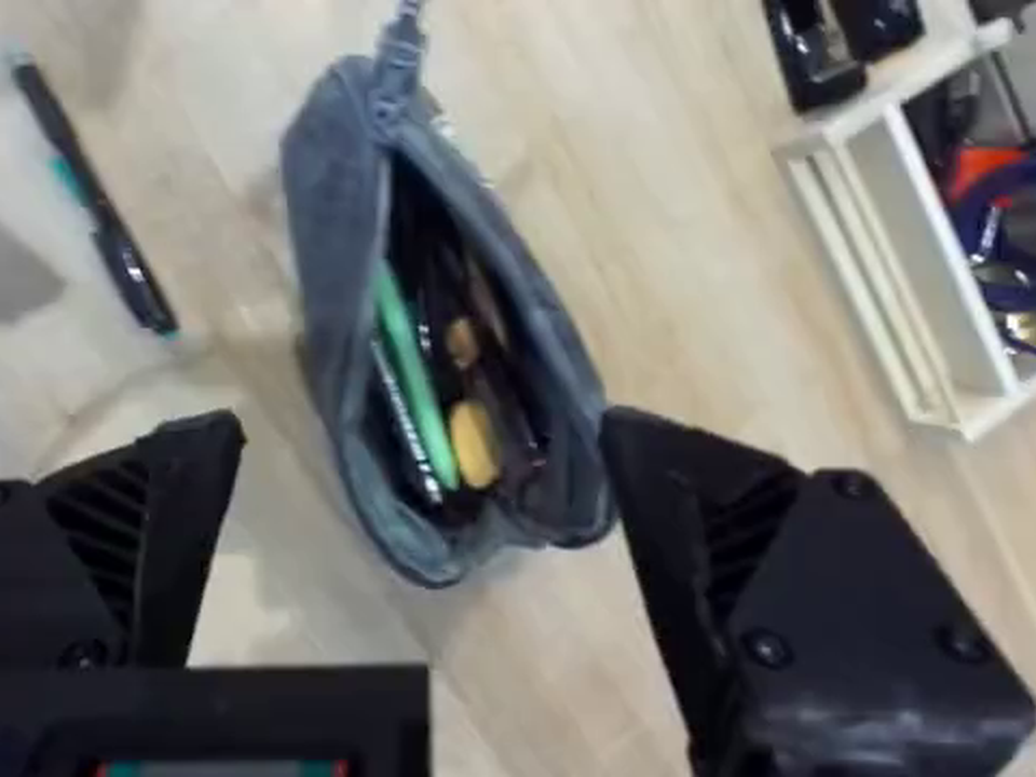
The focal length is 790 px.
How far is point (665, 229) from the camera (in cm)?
41.4
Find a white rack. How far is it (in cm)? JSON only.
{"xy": [851, 160], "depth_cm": 40.1}
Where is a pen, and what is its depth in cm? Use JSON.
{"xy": [121, 257], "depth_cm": 35.2}
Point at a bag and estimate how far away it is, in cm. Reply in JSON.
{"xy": [372, 165], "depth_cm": 29.2}
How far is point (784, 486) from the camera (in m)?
0.132
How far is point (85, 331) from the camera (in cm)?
35.9
